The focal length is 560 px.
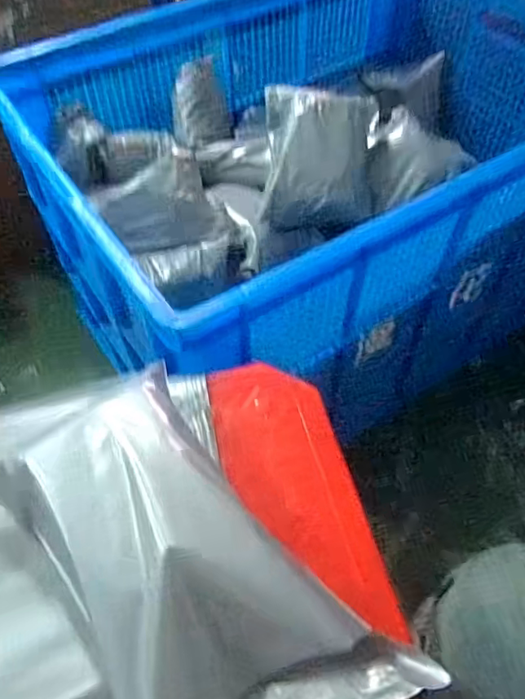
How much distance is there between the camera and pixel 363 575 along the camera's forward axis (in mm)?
393

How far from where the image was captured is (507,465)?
970 millimetres

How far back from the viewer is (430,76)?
1208mm

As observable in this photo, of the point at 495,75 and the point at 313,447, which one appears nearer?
the point at 313,447

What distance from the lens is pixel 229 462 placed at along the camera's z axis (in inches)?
17.63

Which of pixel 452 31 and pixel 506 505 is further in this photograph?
pixel 452 31

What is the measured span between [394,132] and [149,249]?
0.41 metres

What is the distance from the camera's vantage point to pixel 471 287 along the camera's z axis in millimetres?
931

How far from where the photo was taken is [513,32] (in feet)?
3.43

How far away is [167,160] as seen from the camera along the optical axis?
0.71m

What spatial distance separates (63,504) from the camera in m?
0.35

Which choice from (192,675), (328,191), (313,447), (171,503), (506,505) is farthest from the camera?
(506,505)

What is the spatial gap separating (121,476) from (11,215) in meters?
0.99

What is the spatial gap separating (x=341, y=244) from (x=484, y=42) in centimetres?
79.2

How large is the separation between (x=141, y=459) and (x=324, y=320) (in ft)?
1.24

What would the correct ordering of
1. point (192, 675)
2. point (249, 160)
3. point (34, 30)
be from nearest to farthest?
1. point (192, 675)
2. point (249, 160)
3. point (34, 30)

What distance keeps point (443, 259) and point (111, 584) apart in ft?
2.07

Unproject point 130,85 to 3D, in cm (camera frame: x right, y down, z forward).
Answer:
(-22.4, -44.8, 95.6)

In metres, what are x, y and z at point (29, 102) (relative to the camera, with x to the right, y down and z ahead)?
(-0.357, -0.380, 0.863)

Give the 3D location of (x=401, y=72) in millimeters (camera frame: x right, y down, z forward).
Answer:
(306, -610, 1239)

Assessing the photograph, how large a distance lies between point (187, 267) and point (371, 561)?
0.41 meters

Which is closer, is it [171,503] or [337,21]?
[171,503]

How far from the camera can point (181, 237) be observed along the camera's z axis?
0.72 m
